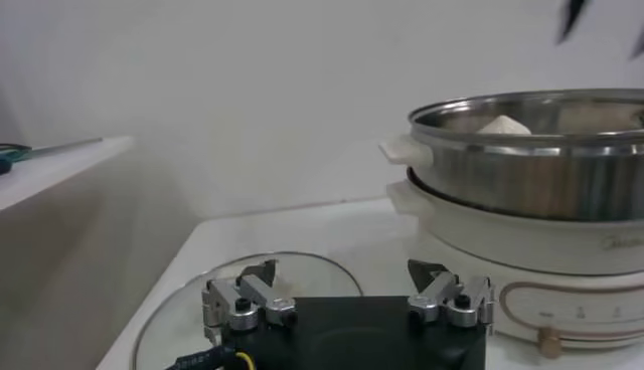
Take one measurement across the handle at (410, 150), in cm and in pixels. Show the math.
Real span ~ 5.6 cm
Edges: (381, 150), (432, 150)
Apparent span = 432 - 381 = 51 px
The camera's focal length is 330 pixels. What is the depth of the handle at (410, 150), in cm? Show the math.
Distance = focal length * real span / apparent span = 330 * 5.6 / 51 = 36.2 cm
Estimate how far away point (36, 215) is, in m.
0.711
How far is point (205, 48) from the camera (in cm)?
61.9
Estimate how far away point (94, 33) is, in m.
0.597
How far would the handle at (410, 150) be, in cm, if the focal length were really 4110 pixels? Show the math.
Distance = focal length * real span / apparent span = 4110 * 5.6 / 51 = 451.3 cm
